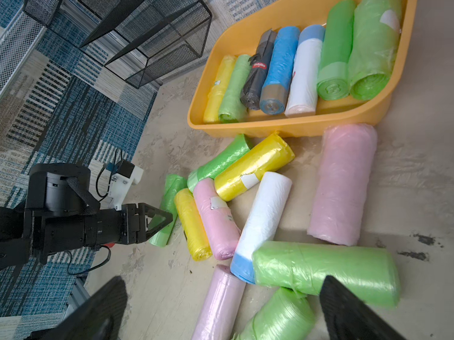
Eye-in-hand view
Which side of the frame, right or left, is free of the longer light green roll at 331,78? left
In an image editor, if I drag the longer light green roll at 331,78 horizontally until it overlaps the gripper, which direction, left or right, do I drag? left
